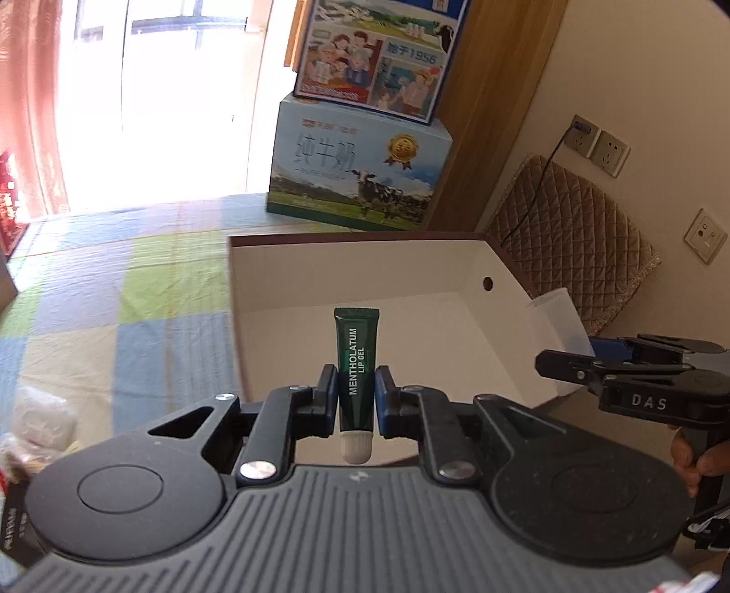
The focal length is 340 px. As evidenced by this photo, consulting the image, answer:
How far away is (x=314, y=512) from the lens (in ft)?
0.160

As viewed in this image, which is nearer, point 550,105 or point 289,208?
point 289,208

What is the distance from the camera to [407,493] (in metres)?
0.054

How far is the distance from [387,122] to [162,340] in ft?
1.421

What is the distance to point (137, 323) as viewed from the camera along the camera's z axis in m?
0.356

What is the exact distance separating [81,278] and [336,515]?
0.511 metres

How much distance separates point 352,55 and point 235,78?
117.1cm

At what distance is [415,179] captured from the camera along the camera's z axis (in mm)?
529

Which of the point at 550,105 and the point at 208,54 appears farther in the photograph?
the point at 208,54

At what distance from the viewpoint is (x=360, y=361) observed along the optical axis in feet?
0.404

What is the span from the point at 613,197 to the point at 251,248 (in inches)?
30.33

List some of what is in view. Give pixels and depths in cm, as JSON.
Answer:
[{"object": "open box", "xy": [356, 269], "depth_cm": 41.8}]

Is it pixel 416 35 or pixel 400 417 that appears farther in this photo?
pixel 416 35

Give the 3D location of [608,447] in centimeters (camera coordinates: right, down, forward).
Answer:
(5.8, 3.6, 5.6)

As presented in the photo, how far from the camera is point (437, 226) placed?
93.1 centimetres

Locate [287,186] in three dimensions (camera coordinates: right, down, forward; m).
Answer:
(-0.118, -0.174, 0.544)

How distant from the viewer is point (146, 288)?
0.396 m

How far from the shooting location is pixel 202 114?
51.99 inches
